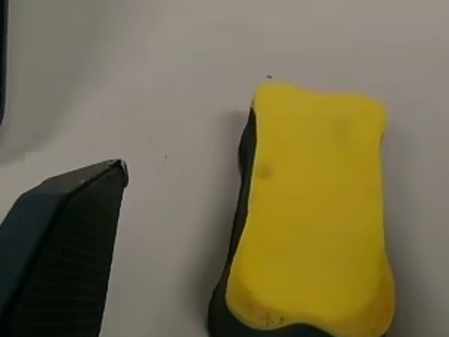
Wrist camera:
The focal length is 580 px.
Measure the width of the yellow block from the image.
[a] 4.4 cm
[b] 1.8 cm
[c] 2.8 cm
c
Say the depth of the yellow block.
[a] 5.6 cm
[b] 23.3 cm
[c] 11.4 cm
c
